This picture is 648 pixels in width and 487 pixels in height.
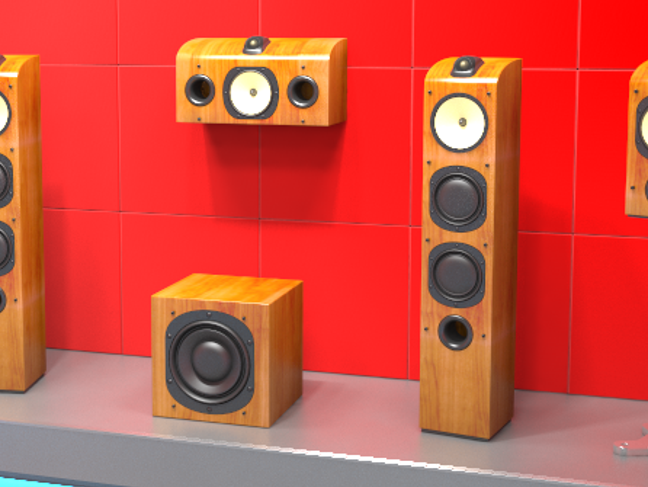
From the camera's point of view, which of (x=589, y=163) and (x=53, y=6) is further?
(x=53, y=6)

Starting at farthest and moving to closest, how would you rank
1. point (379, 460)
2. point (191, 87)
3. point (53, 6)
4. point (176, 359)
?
point (53, 6) → point (191, 87) → point (176, 359) → point (379, 460)

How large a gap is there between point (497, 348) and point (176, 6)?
1549 millimetres

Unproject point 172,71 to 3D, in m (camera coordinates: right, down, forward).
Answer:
(-0.50, -0.57, 4.23)

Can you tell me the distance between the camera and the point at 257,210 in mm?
4235

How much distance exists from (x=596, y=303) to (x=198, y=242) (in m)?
1.30

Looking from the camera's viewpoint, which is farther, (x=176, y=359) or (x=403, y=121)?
(x=403, y=121)

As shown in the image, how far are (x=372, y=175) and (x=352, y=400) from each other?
0.71 m

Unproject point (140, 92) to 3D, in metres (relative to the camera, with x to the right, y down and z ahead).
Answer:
(-0.62, -0.51, 4.27)

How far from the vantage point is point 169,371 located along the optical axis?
373cm

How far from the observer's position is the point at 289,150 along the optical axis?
4.17m

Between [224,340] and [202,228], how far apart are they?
2.32ft

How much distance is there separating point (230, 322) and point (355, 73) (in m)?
0.94

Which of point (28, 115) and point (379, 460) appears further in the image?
point (28, 115)

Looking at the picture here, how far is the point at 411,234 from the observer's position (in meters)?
4.12

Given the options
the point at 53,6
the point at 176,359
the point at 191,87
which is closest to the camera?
the point at 176,359

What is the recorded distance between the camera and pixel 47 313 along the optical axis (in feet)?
14.8

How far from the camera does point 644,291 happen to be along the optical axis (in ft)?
13.0

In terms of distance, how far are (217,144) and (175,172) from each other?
0.59 feet

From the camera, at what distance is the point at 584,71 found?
3.89m

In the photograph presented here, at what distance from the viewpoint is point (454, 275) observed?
355cm

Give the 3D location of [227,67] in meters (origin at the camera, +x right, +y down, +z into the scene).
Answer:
(-0.30, -0.54, 3.94)

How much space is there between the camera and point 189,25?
13.7ft
